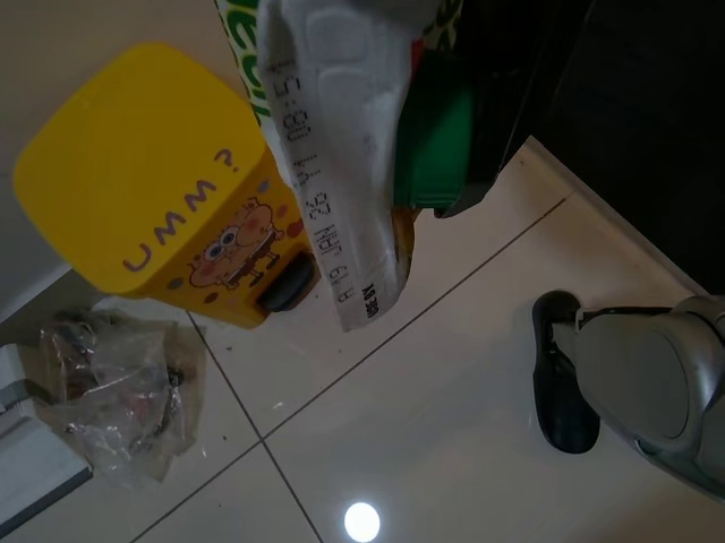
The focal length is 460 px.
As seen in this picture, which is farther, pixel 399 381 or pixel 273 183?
pixel 399 381

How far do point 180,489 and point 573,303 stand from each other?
59.1 cm

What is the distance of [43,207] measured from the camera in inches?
16.65

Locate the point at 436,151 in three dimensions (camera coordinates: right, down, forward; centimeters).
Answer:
(1.2, -1.8, 7.2)

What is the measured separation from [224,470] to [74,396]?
0.752 ft

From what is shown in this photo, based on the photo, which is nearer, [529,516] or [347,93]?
[347,93]

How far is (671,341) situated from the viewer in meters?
0.259

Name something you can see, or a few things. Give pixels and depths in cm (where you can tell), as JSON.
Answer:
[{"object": "yellow stool", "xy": [160, 192], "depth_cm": 40.6}, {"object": "green snack packet", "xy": [341, 148]}]

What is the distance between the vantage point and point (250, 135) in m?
0.405

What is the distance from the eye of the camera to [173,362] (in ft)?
2.177

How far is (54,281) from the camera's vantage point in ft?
2.022

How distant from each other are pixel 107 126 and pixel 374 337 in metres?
0.411

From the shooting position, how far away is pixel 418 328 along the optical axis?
642mm

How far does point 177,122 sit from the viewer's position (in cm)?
42.2

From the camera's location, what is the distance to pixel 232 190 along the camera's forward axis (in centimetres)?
39.5

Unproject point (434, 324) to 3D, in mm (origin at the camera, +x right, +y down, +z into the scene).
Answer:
(100, 82, 640)

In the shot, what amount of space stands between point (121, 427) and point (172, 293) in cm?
30.8

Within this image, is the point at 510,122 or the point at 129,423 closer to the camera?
the point at 510,122
